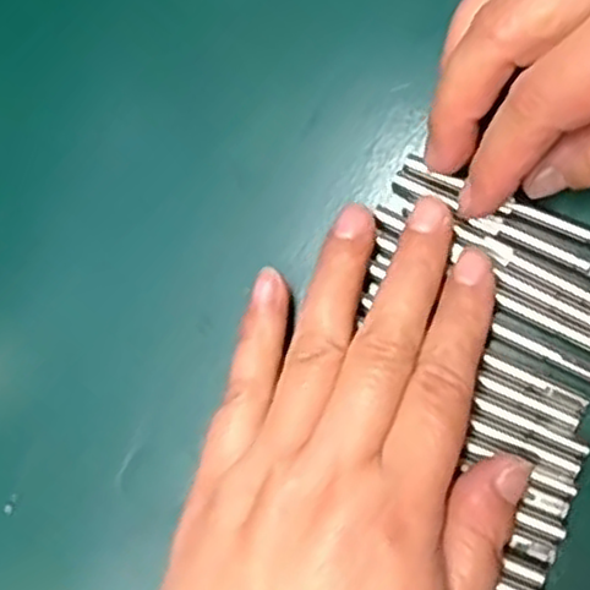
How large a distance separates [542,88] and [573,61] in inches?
0.41

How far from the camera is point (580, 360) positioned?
24.6 cm

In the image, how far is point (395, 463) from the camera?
8.67 inches

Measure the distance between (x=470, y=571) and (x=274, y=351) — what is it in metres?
0.08

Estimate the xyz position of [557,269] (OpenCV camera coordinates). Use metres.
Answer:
(0.080, -0.007, 0.253)

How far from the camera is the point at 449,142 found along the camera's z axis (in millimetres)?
245

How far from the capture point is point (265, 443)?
0.23m

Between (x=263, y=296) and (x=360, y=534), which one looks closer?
(x=360, y=534)

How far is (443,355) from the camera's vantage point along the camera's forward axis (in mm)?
233

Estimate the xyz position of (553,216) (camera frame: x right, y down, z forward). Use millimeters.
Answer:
(80, -24, 255)

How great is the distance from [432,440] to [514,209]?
0.259ft

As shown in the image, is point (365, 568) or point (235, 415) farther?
point (235, 415)

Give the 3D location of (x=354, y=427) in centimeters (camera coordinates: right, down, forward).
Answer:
(1.6, 3.4, 22.4)

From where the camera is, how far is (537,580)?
0.784 feet

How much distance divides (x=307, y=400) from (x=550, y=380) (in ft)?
0.24

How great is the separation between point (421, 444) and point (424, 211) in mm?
69

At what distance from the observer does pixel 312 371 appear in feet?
0.78

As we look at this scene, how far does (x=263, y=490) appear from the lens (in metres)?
0.22

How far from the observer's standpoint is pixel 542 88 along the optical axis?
214 millimetres

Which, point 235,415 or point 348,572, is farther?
point 235,415

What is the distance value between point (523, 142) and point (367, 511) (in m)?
0.10
